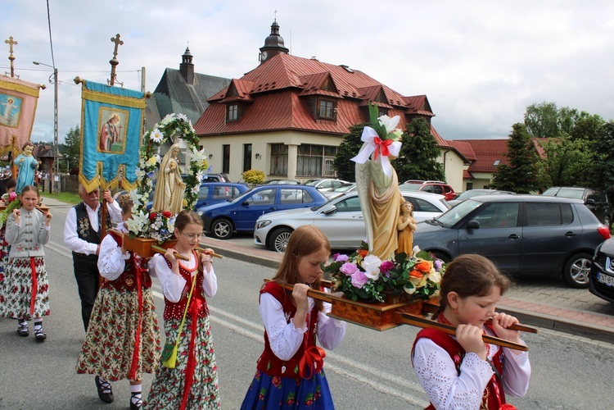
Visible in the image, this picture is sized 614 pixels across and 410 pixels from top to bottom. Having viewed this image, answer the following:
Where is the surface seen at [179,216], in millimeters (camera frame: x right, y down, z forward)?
(-903, 78, 3455)

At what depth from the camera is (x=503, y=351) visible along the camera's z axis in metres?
2.11

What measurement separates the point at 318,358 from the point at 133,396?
7.60 ft

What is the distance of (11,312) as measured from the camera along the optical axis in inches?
232

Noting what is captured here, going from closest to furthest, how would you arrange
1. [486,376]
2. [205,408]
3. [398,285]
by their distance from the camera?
1. [486,376]
2. [398,285]
3. [205,408]

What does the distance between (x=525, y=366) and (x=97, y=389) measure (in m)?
3.84

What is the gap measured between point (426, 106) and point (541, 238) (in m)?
35.9

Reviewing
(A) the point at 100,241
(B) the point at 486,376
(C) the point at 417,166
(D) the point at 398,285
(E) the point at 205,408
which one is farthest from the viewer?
(C) the point at 417,166

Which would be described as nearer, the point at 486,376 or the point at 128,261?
the point at 486,376

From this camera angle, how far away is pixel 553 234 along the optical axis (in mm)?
8641

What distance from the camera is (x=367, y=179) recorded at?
2.71 meters

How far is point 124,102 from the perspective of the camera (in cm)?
510

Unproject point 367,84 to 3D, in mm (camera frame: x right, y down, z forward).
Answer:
(5473, -10762, 43688)

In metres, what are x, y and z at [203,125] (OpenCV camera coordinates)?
(-9.01, -6.87, 42.34)

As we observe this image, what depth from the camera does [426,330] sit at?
201 cm

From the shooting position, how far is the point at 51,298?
7402 millimetres

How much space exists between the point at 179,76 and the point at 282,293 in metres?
58.0

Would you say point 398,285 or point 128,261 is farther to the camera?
point 128,261

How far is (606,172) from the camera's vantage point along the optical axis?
24812 millimetres

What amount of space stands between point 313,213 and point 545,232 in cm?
518

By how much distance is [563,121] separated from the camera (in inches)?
2418

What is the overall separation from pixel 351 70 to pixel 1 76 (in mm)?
40235

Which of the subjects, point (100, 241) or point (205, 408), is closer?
point (205, 408)
